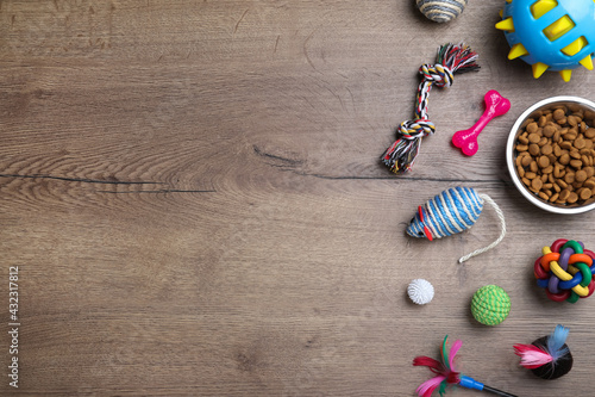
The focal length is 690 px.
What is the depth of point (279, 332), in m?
0.730
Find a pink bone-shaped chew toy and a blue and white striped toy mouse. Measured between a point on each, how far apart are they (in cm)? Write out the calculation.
Pink bone-shaped chew toy: at (483, 121), depth ≈ 71.1 cm
Blue and white striped toy mouse: at (453, 216), depth ≈ 68.3 cm
Offset across the image ≈ 10.4 cm
Depth offset = 71.1 − 68.3 = 2.8 cm
Distance = √(offset across the image² + depth offset²) = √(10.4² + 2.8²) = 10.8 cm
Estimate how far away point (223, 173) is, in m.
0.732
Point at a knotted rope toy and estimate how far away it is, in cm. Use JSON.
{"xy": [421, 122], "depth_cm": 70.3}
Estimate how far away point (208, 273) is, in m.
0.732
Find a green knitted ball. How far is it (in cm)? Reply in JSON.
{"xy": [490, 305], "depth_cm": 69.1}
